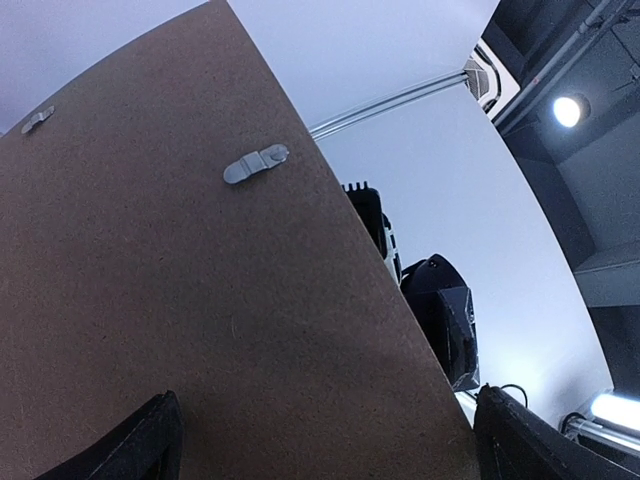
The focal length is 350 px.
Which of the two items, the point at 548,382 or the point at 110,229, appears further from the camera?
the point at 548,382

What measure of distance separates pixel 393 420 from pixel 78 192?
5.84 inches

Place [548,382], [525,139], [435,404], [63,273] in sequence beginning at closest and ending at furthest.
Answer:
1. [435,404]
2. [63,273]
3. [548,382]
4. [525,139]

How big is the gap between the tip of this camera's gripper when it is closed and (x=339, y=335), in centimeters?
2.5

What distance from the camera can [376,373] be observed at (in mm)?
100

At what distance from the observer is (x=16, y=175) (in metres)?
0.131

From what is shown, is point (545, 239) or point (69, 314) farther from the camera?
point (545, 239)

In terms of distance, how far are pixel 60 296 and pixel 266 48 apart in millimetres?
491

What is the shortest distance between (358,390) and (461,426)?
0.114 ft

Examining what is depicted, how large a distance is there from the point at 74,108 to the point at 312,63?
52.3 centimetres

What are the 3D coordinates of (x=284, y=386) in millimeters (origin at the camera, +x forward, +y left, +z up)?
(101, 11, -44)

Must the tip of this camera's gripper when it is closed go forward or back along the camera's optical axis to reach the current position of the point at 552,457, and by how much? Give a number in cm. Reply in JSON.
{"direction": "back", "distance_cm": 4.0}

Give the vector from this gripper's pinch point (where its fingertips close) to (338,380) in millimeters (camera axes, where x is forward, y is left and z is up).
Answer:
(7, -4, 9)

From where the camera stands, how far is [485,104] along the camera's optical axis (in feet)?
7.670

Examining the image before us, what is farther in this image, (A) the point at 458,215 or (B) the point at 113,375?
(A) the point at 458,215

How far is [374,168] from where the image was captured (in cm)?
84.0

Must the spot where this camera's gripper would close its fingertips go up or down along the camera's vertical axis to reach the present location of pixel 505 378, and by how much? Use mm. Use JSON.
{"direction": "down", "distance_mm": 290}

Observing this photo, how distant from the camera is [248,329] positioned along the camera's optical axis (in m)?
0.107

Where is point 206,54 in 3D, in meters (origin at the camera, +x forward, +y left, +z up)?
(0.136, 0.051, 0.083)

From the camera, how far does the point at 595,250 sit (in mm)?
2545

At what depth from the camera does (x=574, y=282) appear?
0.796 metres

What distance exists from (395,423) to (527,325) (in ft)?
2.818

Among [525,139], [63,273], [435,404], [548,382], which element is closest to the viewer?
[435,404]

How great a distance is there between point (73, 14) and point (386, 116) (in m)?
0.755

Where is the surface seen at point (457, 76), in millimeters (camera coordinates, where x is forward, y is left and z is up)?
(881, -388, 467)

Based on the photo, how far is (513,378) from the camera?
29.47 inches

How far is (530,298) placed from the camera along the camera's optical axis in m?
0.788
